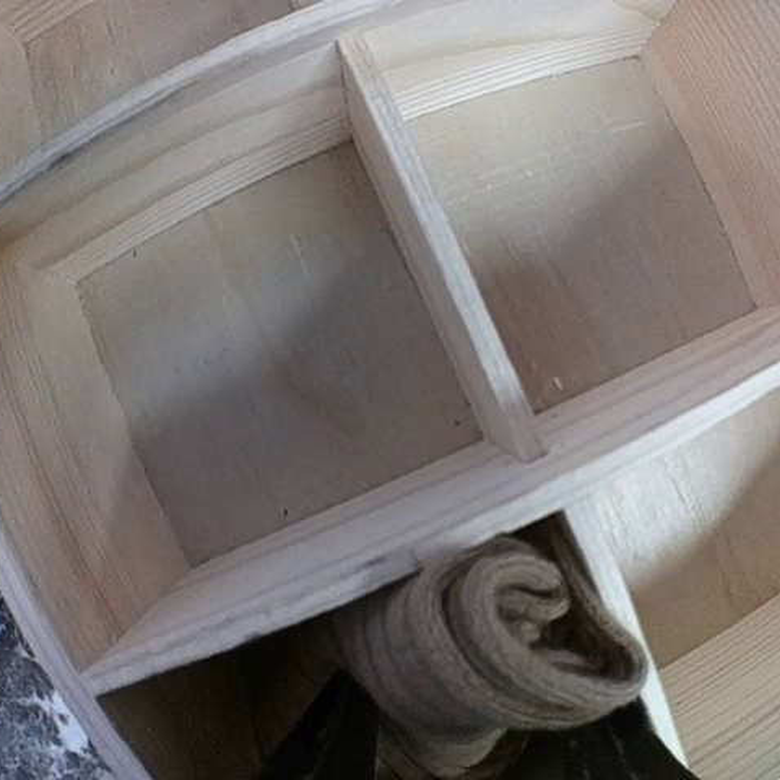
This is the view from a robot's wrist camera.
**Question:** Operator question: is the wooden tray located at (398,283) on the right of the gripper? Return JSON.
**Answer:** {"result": false}

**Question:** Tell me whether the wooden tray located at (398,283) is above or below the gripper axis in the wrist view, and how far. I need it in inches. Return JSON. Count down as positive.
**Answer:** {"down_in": -2.4}

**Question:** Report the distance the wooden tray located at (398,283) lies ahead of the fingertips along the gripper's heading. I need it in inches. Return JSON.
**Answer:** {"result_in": 2.0}

